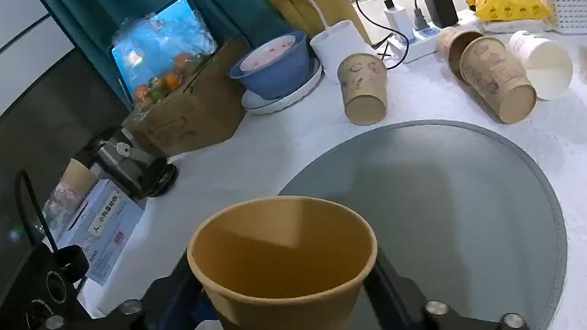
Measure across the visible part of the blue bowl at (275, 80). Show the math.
Real span ~ 13.0 cm
Edges: (244, 86), (308, 54)
Span in pixels = sqrt((308 - 244)**2 + (86 - 54)**2) = 72 px
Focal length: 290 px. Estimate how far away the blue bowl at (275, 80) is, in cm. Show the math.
Depth = focal length * real span / span in pixels = 290 * 13.0 / 72 = 52.4 cm
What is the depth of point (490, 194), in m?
0.20
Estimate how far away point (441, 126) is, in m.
0.28
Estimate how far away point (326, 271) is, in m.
0.13
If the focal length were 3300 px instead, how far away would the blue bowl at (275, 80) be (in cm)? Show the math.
Depth = focal length * real span / span in pixels = 3300 * 13.0 / 72 = 595.8 cm
